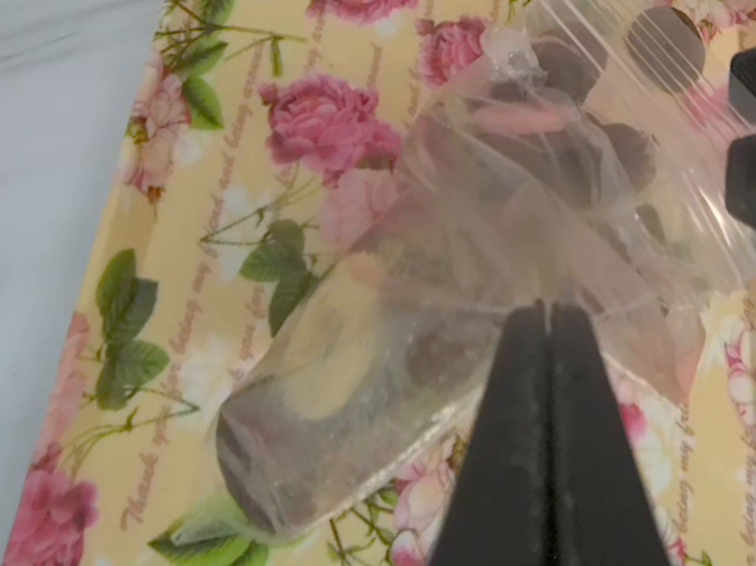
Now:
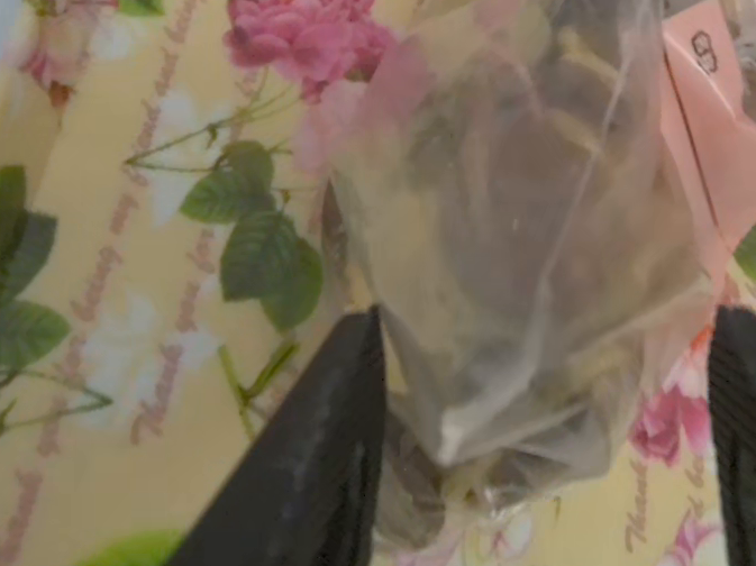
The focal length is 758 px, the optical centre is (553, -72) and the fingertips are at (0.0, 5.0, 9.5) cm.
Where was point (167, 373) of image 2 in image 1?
[235, 388]
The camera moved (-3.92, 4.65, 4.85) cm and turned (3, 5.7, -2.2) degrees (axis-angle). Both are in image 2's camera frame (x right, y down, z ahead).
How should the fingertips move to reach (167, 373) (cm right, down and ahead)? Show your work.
Same point in image 1: (235, 388)
Lens distortion: small, but non-square pixels can throw off triangulation
Estimated depth ≈ 14.3 cm
Right of the camera ≈ -7.3 cm
Down from the camera ≈ 7.9 cm
From the fingertips = (right, down, depth) - fingertips = (-7.3, 7.9, 14.3) - (0.0, 5.0, 9.5) = (-7.3, 2.9, 4.8) cm
Would the fingertips close on that exact spot? no
